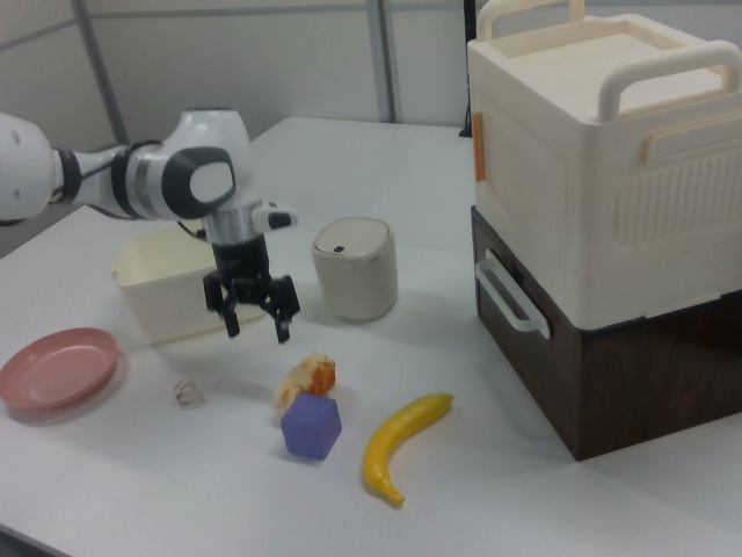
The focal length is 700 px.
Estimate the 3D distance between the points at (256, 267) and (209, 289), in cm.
10.6
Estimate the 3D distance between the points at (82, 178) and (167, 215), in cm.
11.1
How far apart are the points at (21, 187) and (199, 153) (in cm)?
24.3
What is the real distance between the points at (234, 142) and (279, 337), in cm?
28.7
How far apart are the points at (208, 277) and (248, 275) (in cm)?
8.9
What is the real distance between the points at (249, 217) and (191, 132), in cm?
13.8
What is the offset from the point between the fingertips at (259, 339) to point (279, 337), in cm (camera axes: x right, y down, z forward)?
3.6, -0.6, -3.5
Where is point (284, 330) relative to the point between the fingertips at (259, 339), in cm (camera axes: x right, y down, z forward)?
4.3, -1.7, -3.9
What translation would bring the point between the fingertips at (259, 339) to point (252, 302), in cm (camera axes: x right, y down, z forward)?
-0.4, -5.7, -3.9
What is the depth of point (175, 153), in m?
0.84
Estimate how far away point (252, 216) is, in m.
0.95
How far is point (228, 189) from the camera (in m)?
0.90
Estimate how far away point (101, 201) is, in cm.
89.0
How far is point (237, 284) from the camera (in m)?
1.02
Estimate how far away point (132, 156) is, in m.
0.87
